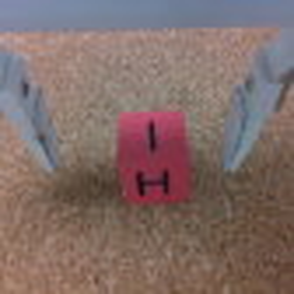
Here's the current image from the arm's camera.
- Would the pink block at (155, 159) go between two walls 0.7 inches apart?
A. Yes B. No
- B.
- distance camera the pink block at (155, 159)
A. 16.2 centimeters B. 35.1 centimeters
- A.
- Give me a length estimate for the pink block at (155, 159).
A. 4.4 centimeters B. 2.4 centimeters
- A.
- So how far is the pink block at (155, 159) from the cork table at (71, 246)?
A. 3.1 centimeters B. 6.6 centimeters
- B.
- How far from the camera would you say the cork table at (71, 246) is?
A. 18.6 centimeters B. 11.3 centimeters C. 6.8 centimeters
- A.
